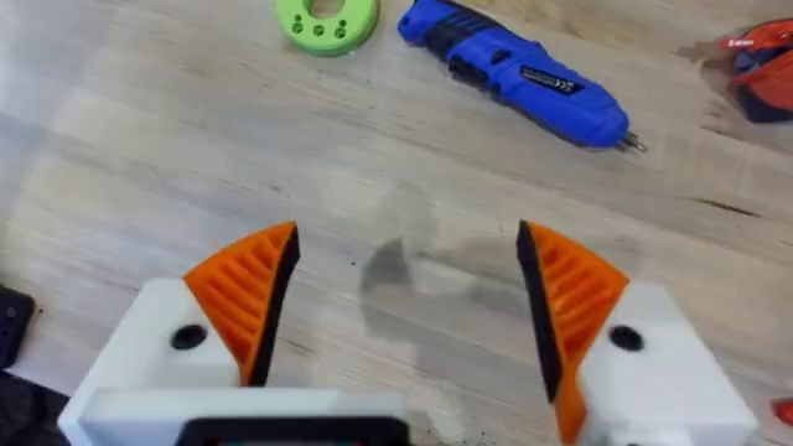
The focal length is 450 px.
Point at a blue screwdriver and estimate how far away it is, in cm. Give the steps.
Location: (502, 62)
Edges: (511, 106), (543, 49)
Size in pixels = √((543 − 511)² + (106 − 49)²) = 65 px
True size ≈ 5.0 cm
Depth = focal length × true size ÷ size in pixels = 450 × 5.0 ÷ 65 = 34.6 cm
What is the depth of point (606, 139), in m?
0.355
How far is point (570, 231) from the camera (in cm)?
39.0
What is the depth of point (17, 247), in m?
0.425
